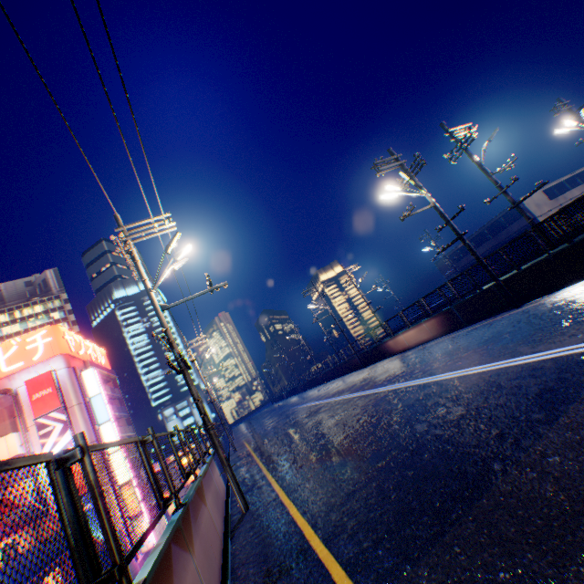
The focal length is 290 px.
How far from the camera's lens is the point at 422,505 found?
3715 millimetres

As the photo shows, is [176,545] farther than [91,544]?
Yes

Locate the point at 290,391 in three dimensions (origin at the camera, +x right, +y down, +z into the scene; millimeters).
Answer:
(-287, 20725, 61125)

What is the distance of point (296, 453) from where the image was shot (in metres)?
10.2

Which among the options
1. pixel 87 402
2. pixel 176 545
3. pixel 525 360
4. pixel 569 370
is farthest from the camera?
pixel 87 402

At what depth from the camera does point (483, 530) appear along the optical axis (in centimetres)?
284

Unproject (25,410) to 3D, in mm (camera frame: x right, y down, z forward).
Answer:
(-28764, 12735, 31469)

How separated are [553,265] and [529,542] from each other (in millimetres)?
12595

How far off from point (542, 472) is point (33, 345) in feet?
148

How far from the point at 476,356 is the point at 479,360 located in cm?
71

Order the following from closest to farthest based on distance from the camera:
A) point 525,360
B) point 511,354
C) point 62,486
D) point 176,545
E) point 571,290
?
point 62,486 < point 176,545 < point 525,360 < point 511,354 < point 571,290

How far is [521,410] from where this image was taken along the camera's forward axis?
4555mm

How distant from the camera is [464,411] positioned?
18.7 ft

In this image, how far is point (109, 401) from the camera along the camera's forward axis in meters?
44.8

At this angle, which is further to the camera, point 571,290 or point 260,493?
point 571,290

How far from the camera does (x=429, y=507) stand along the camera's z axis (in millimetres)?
3598

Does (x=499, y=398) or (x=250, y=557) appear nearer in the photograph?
(x=250, y=557)

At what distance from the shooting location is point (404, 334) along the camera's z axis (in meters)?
21.1

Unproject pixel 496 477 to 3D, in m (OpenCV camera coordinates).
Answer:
(2.41, 2.18, 3.43)

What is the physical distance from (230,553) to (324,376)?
35.0m

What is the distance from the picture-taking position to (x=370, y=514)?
4168 mm

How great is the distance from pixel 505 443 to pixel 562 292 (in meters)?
10.0

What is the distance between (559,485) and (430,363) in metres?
9.76
